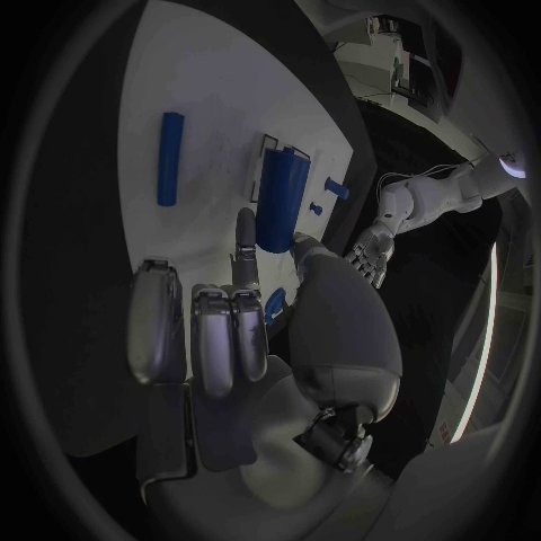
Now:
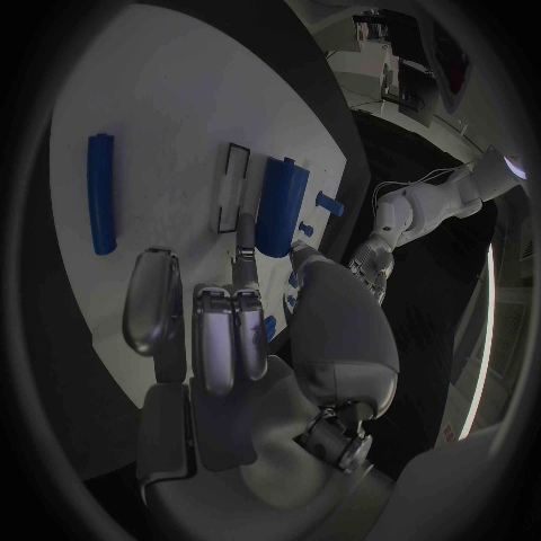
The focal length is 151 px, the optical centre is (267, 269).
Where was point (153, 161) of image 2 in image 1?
[208, 141]
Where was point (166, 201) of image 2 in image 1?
[214, 172]
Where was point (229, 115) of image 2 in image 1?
[263, 111]
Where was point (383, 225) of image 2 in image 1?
[385, 213]
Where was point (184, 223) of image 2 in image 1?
[225, 192]
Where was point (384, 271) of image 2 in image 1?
[385, 253]
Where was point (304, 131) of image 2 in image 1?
[317, 125]
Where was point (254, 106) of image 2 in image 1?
[280, 105]
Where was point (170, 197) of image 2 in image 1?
[218, 170]
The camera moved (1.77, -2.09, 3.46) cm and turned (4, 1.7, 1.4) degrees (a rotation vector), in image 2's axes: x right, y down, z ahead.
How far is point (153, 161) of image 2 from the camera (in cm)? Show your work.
Same point in image 1: (208, 141)
Lens distortion: too large to triangulate
Depth by eye ≈ 6.8 cm
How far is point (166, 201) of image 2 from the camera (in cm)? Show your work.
Same point in image 1: (214, 172)
Lens distortion: too large to triangulate
Depth by eye ≈ 8.5 cm
